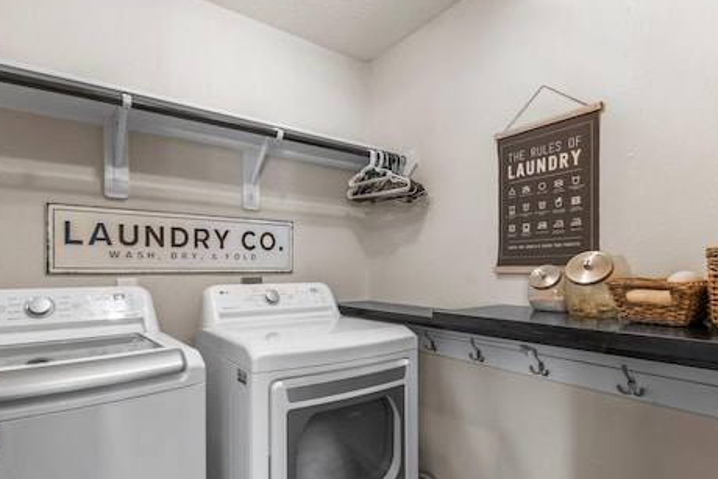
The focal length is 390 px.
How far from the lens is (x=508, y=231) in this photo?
5.72 feet

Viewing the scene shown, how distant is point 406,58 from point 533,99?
869 mm

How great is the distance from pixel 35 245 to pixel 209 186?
76 centimetres

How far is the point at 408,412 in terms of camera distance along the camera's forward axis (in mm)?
1530

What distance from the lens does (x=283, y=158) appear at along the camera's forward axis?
214cm

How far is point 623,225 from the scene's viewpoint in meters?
1.44

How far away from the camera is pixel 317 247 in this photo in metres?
2.27

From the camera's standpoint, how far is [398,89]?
92.7 inches

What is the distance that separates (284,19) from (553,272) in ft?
5.94

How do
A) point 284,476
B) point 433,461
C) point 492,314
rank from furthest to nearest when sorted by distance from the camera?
point 433,461
point 492,314
point 284,476

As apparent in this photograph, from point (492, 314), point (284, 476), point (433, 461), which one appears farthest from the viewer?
point (433, 461)

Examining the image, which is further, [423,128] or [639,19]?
[423,128]

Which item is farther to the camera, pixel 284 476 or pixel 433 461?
pixel 433 461

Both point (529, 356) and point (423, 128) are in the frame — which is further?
point (423, 128)

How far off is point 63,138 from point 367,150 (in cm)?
139

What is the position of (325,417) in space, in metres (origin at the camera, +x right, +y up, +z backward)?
(-0.13, -0.64, -1.35)

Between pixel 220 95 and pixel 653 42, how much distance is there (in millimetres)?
1749

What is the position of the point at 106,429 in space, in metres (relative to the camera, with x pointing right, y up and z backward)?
(-0.65, -0.49, -0.92)

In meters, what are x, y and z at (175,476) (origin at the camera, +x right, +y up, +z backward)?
(-0.52, -0.68, -1.02)

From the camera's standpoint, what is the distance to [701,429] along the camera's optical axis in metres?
1.22

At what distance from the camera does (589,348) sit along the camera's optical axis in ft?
3.51

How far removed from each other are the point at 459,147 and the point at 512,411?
123 centimetres

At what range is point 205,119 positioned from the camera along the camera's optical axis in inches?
62.7
